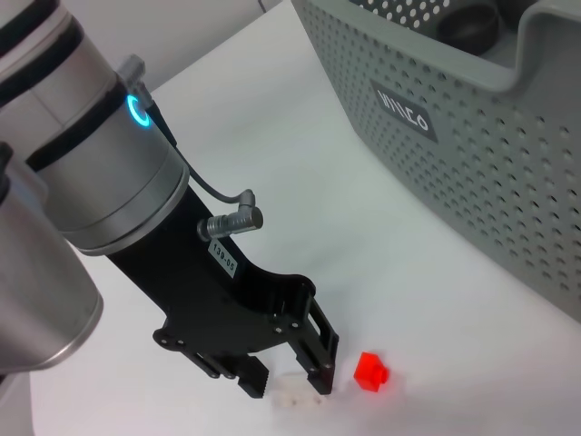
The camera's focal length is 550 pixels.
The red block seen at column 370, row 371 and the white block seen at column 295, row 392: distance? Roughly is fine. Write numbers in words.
Fifty-two millimetres.
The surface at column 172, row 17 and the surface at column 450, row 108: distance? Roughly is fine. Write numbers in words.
Five hundred forty-one millimetres.
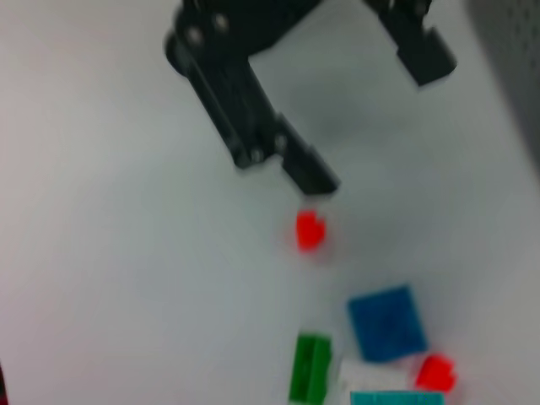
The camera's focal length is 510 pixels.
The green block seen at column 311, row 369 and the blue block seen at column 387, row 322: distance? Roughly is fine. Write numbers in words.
Forty-four millimetres.
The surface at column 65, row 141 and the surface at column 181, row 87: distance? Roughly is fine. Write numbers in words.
Seventy-four millimetres.
